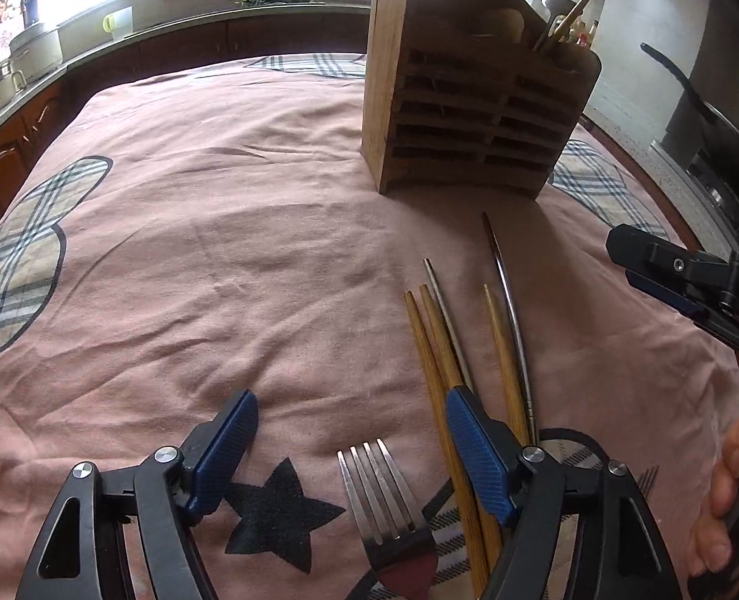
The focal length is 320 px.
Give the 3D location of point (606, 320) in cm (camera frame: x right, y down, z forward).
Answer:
(15.4, 1.2, 16.5)

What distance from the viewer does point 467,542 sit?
0.09 meters

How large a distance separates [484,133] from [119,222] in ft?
0.79

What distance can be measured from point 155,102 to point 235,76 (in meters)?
0.11

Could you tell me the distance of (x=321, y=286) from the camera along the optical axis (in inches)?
5.89

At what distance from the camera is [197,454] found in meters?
0.07

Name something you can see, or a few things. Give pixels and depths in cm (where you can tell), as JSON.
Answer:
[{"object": "metal fork", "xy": [390, 516], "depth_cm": 9.8}, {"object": "pink tablecloth", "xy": [208, 238], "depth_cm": 15.5}, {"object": "wok", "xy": [726, 139]}, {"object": "wooden slatted utensil holder", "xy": [477, 107], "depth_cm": 15.8}, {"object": "black star", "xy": [275, 516], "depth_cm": 9.1}]

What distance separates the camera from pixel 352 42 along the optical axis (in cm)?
93.2

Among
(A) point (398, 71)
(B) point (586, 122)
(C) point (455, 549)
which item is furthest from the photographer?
(B) point (586, 122)

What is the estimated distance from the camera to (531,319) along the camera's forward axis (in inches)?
6.16

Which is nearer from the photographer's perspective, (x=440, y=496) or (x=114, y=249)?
(x=440, y=496)

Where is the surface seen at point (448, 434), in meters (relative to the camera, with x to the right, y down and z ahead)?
(0.032, 0.053, 0.117)

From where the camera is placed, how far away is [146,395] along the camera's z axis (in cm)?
10.4

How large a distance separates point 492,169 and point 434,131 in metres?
0.06

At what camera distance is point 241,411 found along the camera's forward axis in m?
0.10

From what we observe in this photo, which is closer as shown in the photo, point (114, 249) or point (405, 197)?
point (114, 249)

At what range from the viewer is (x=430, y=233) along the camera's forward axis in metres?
0.18

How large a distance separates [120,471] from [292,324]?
0.304ft
